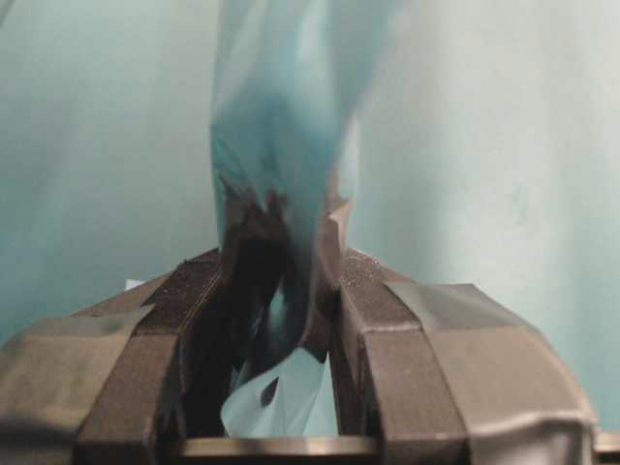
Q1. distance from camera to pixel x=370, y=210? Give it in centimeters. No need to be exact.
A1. The camera is 23 centimeters from pixel x=370, y=210.

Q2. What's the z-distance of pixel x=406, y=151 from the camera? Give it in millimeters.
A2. I'd estimate 238 millimeters.

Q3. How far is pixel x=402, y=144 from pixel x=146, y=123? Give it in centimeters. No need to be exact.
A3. I'd say 10 centimeters.

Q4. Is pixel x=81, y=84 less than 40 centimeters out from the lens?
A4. yes

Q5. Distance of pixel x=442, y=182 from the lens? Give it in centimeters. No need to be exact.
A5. Its depth is about 23 centimeters.

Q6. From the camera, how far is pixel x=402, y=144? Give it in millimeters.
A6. 239 millimeters or so.

